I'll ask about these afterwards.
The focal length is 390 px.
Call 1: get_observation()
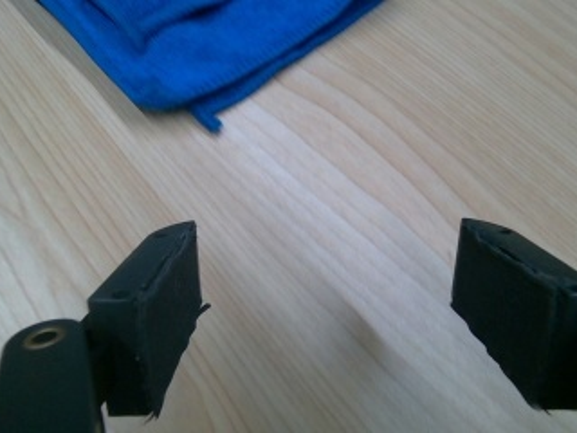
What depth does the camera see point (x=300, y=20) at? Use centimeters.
It's about 17.2 cm away.
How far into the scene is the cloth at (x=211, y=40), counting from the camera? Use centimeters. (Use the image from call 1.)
Close to 15.9 cm.
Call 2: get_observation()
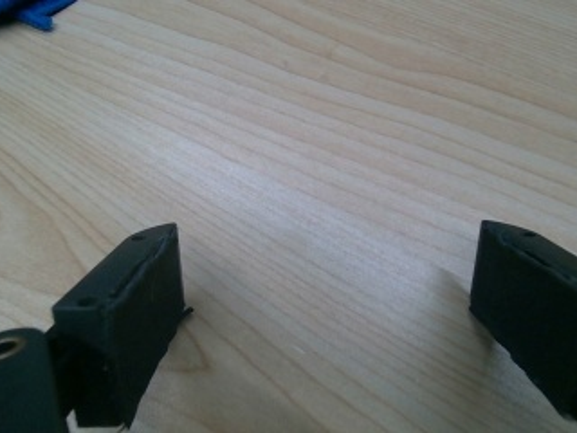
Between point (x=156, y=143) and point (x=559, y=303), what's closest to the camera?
Point (x=559, y=303) is closer to the camera.
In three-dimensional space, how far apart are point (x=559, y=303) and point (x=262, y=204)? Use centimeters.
My estimate is 7.8 cm.
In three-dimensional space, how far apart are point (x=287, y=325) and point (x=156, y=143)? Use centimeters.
Somewhere around 7.4 cm.
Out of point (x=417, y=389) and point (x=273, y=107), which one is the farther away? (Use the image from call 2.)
Probably point (x=273, y=107).
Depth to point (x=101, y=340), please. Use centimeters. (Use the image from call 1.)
About 6.5 cm from the camera.
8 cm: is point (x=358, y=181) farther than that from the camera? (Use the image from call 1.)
yes
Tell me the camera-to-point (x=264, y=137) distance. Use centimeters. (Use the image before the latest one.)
It's roughly 15.2 cm from the lens.
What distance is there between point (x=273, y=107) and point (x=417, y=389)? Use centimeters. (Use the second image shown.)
Best guess: 9.8 cm.
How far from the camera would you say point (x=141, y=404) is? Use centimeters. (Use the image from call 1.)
Its depth is about 6.7 cm.
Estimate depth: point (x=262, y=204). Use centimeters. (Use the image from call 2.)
Point (x=262, y=204) sits about 11.8 cm away.
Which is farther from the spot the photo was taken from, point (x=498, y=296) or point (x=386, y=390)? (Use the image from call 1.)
Probably point (x=386, y=390).
